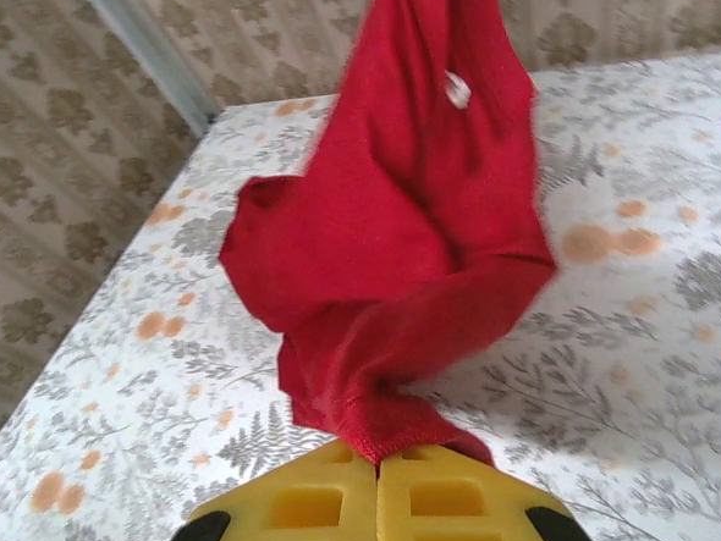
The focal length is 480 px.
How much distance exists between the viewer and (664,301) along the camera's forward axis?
14.84 inches

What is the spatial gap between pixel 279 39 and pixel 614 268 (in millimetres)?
584

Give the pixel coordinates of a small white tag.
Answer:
(457, 90)

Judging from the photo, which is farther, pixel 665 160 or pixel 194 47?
pixel 194 47

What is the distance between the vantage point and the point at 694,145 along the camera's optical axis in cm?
44.9

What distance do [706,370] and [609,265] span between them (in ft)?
0.371

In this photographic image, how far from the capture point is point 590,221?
44.5cm

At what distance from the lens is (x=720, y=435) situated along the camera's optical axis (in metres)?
0.312

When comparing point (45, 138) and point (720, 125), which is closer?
point (720, 125)

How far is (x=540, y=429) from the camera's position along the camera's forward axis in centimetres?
35.7

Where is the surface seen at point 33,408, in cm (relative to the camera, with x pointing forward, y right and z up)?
(59.1, -40.4, -17.1)

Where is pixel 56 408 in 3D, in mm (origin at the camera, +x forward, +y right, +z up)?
(574, -365, -166)

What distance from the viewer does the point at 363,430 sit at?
0.279 ft

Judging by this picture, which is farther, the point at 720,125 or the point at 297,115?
the point at 297,115

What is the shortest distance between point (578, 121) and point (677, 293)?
0.777 ft

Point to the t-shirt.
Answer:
(392, 224)

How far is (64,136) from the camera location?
2.318 ft

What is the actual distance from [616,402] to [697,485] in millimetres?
69

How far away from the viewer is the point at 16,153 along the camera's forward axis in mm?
654
